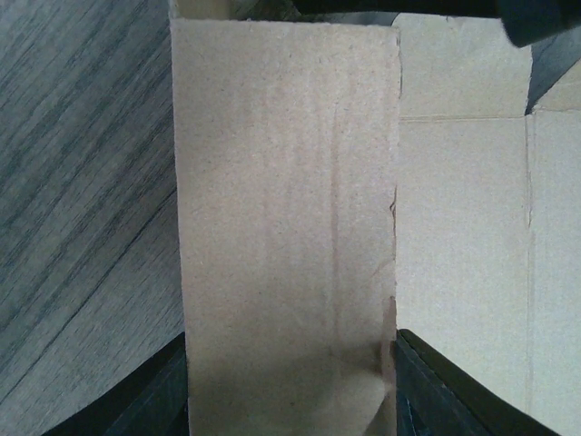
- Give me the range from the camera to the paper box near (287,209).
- I'd say 7.4 cm.
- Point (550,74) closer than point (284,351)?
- no
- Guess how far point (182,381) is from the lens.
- 7.4 cm from the camera.
